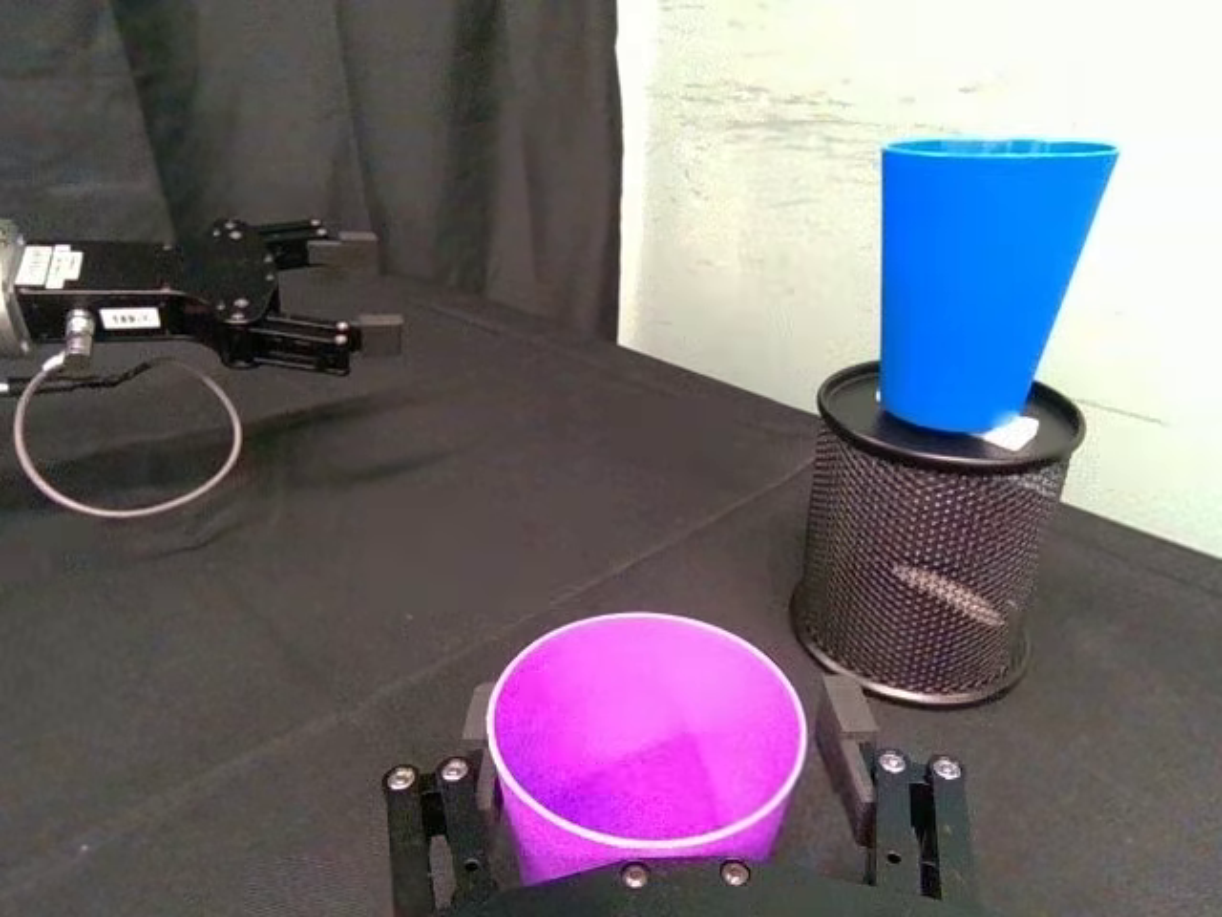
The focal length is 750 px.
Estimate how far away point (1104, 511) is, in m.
0.655
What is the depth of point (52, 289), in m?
0.303
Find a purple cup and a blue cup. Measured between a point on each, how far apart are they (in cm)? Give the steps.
Purple cup: pixel (644, 736), depth ~ 16.7 cm
Blue cup: pixel (990, 289), depth ~ 20.7 cm
Difference in the image plane ~ 14.6 cm
Depth difference = 20.7 - 16.7 = 4.0 cm
Straight-line distance = sqrt(difference in the image plane**2 + depth difference**2) = sqrt(14.6**2 + 4.0**2) = 15.1 cm
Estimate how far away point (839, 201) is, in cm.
75.2
